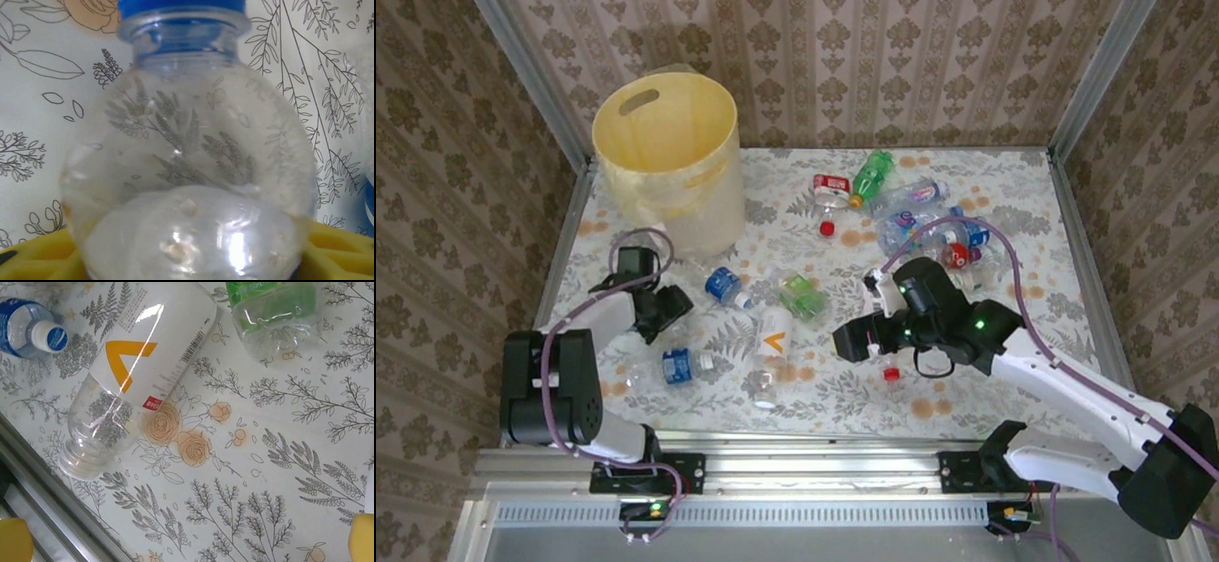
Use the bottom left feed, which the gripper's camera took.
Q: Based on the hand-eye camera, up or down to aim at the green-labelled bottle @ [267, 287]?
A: Up
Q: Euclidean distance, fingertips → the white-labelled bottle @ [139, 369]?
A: Roughly 16.1 cm
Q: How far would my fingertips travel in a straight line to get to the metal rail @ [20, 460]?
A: Roughly 34.1 cm
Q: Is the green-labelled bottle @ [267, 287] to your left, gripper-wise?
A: No
